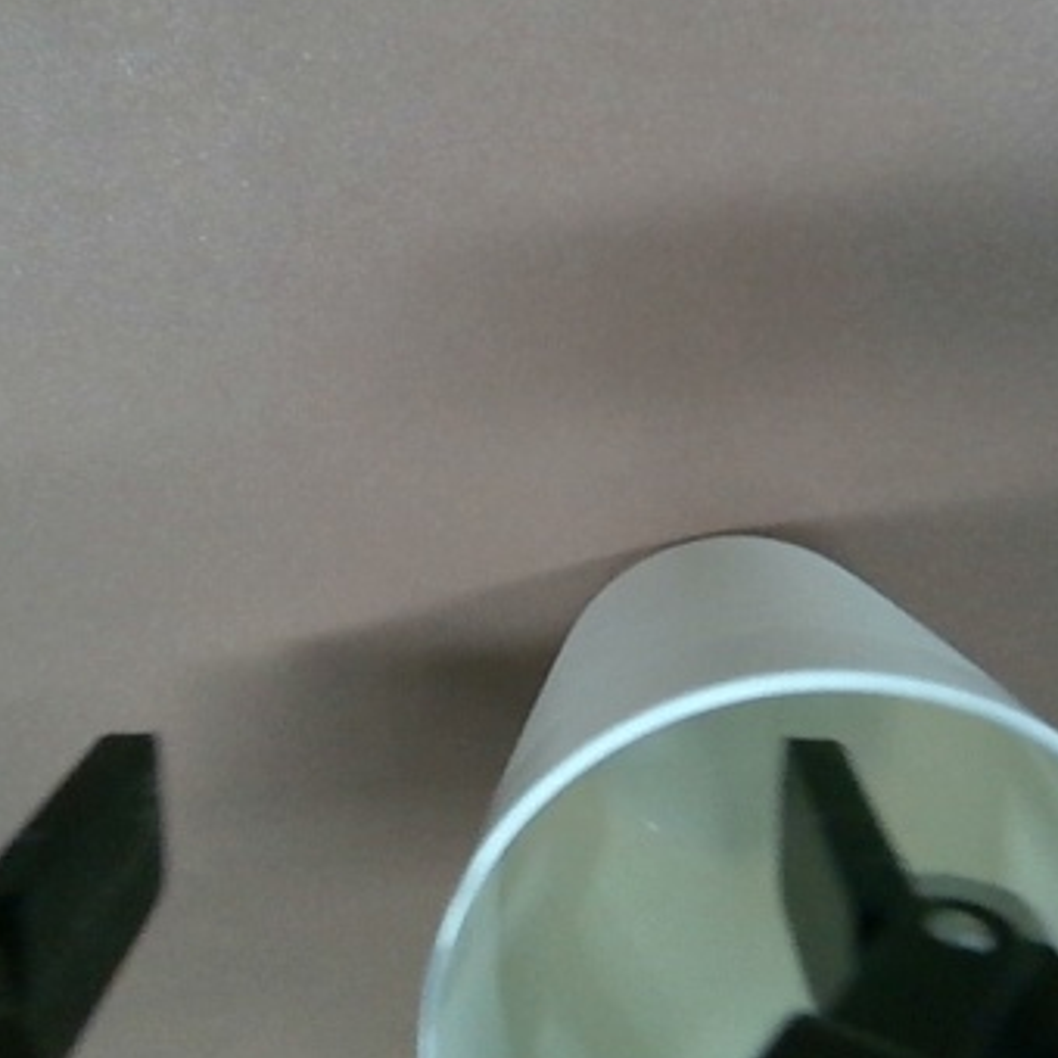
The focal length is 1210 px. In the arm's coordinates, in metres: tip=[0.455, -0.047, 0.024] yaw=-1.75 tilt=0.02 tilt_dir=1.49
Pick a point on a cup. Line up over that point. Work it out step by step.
Cup: pixel (614, 953)
Where the gripper would land: (469, 817)
Gap right in the picture ≈ 0.020 m
Gap up in the picture ≈ -0.024 m
Picture right, in the arm's axes = (cos(yaw), sin(yaw)) = (cos(-1.75), sin(-1.75)) = (-0.178, -0.984)
Picture up, in the arm's axes = (-sin(yaw), cos(yaw)) = (0.984, -0.178)
Move = gap right × picture right + gap up × picture up = 0.020 × (-0.178, -0.984) + (-0.024) × (0.984, -0.178) = (-0.027, -0.015) m
Goal = tip + move = (0.455, -0.047) + (-0.027, -0.015) = (0.428, -0.062) m
Distance to move = √((-0.027)² + (-0.015)²) = 0.031 m
Lined up already (within 0.02 m)? 0.031 ≥ 0.02, so no
